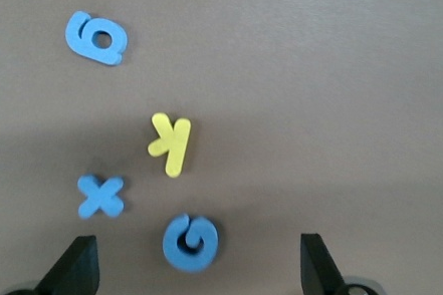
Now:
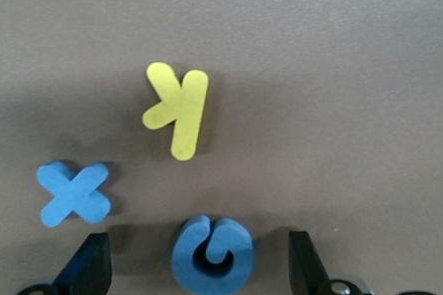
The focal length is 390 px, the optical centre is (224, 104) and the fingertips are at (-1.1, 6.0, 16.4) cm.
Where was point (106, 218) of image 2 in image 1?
[121, 214]
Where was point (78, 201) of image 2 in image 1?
[103, 201]
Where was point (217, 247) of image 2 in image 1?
[193, 235]
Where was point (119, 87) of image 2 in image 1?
[133, 127]
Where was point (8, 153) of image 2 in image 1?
[58, 168]
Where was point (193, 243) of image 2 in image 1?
[177, 233]
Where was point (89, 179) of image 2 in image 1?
[111, 187]
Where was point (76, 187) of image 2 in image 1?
[102, 192]
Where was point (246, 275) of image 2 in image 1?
[212, 255]
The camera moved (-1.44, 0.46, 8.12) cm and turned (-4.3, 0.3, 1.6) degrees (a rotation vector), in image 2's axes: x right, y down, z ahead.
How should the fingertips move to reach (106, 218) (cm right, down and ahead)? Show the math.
Match in image 1: (121, 214)
Lens distortion: small
Without the rotation = (121, 214) rotated by (4.3, -0.3, -1.6) degrees = (123, 186)
Parallax in y = 186 - 218 = -32 px
Pixels from centre = 186 - 104 = 82 px
Depth = (focal length · move down - pixels from centre · move ahead) / parallax = (390 · 0.46 - 82 · 8.12) / (-32) = (179.4 - 665.84) / (-32) = -486.44 / (-32) = 15.2 cm
Right of the camera = (x - centre x) · depth / focal length = (106 - 224) · 15.2 / 390 = -4.6 cm
Down from the camera = (y - centre y) · depth / focal length = (218 - 104) · 15.2 / 390 = 4.4 cm
From the fingertips = (right, down, depth) - fingertips = (-4.6, 4.4, 15.2) - (-1.1, 6.0, 16.4) = (-3.5, -1.6, -1.2) cm
Would the fingertips close on that exact spot? maybe
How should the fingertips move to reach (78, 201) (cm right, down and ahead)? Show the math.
Match in image 1: (103, 201)
Lens distortion: small
Without the rotation = (103, 201) rotated by (4.3, -0.3, -1.6) degrees = (105, 174)
Parallax in x = 105 - 78 = 27 px
Pixels from centre = 105 - 224 = -119 px
Depth = (focal length · move right - pixels from centre · move ahead) / parallax = (390 · (-1.44) - (-119) · 8.12) / 27 = (-561.6 - (-966.28)) / 27 = 404.68 / 27 = 15.0 cm
Right of the camera = (x - centre x) · depth / focal length = (78 - 224) · 15.0 / 390 = -5.6 cm
Down from the camera = (y - centre y) · depth / focal length = (201 - 104) · 15.0 / 390 = 3.7 cm
From the fingertips = (right, down, depth) - fingertips = (-5.6, 3.7, 15.0) - (-1.1, 6.0, 16.4) = (-4.5, -2.3, -1.4) cm
Would the fingertips close on that exact spot? no
